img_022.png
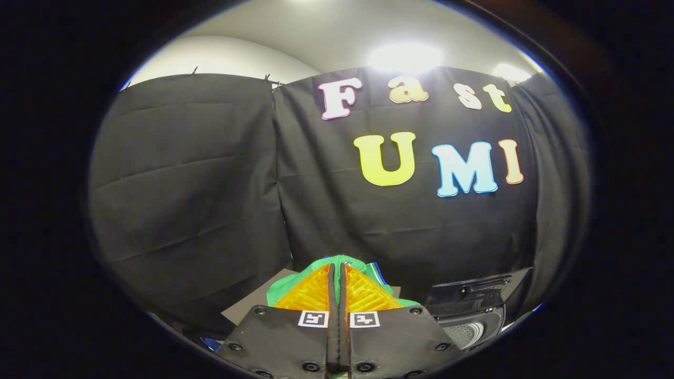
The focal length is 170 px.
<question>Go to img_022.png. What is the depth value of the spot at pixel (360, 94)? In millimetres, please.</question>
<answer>839 mm</answer>
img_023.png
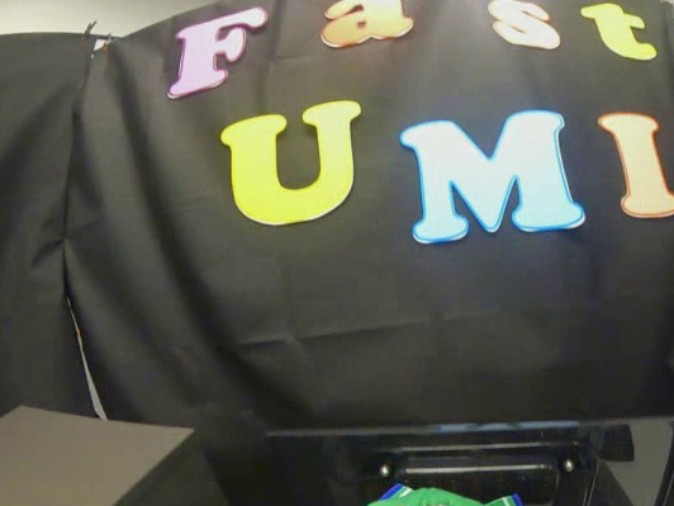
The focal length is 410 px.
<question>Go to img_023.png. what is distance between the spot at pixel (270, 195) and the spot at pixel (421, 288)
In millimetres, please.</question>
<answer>419 mm</answer>
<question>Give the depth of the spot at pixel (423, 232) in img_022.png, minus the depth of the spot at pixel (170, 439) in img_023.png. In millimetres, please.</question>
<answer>506 mm</answer>
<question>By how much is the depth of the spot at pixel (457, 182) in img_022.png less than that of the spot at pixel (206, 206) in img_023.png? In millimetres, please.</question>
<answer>204 mm</answer>
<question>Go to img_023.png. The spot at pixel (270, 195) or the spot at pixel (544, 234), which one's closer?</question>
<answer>The spot at pixel (544, 234)</answer>
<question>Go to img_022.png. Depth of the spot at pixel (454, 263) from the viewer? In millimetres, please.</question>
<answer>787 mm</answer>
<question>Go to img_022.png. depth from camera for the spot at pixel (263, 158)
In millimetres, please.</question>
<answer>876 mm</answer>
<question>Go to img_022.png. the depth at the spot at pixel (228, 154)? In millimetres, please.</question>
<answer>695 mm</answer>
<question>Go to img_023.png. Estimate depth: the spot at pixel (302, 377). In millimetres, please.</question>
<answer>899 mm</answer>
